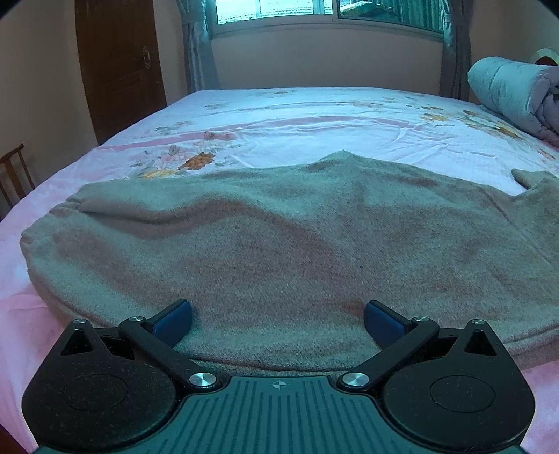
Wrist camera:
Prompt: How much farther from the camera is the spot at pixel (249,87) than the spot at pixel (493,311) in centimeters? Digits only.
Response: 136.8

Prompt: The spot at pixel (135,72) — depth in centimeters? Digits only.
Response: 142.0

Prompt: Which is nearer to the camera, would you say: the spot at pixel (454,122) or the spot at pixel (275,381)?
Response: spot at pixel (275,381)

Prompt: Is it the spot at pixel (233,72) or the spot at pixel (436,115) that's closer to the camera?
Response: spot at pixel (436,115)

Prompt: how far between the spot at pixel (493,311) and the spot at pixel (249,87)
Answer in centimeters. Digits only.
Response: 175.3

